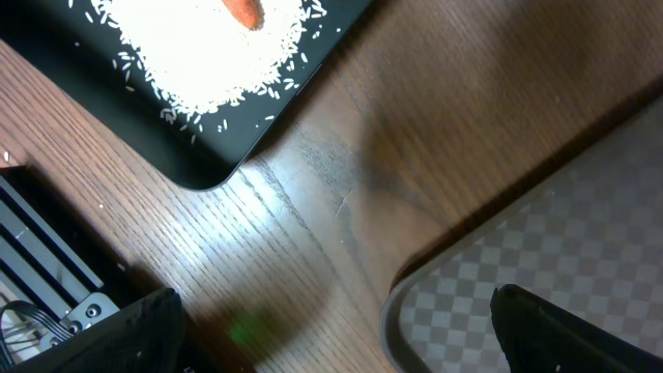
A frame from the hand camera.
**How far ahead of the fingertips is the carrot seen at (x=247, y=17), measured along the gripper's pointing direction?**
150mm

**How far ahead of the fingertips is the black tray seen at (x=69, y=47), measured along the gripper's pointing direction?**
165mm

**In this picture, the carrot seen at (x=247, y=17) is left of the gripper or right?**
left

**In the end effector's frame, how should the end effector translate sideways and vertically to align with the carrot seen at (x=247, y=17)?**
51mm to the left and 75mm up

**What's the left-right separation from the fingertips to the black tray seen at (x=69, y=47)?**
173mm to the left

